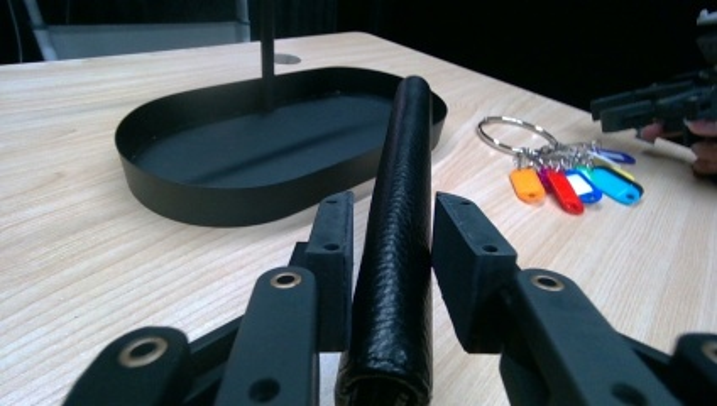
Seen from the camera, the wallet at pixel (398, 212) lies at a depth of 115 mm.
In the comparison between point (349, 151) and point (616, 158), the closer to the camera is point (349, 151).
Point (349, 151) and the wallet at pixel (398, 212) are 217 mm apart.
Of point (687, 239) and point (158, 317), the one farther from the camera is point (687, 239).
